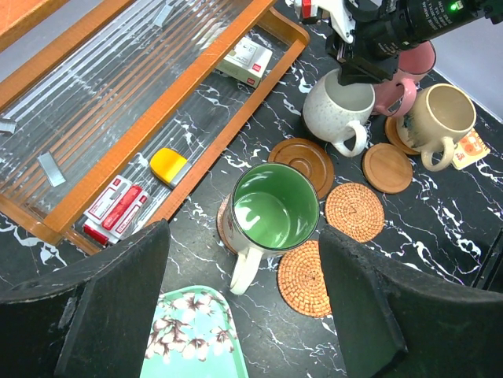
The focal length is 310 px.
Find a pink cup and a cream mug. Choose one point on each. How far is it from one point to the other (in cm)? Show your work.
Pink cup: pixel (416, 62), depth ≈ 43.7 cm
Cream mug: pixel (335, 110), depth ≈ 42.3 cm
Offset across the image ≈ 14.2 cm
Depth offset = 43.7 − 42.3 = 1.4 cm
Total distance = √(offset across the image² + depth offset²) = √(14.2² + 1.4²) = 14.3 cm
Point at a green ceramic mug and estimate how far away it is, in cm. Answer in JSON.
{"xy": [271, 213], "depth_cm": 44.4}
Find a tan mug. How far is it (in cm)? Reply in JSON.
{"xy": [432, 126], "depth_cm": 45.6}
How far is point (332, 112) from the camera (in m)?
0.429
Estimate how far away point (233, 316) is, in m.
0.414
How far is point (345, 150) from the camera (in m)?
0.465
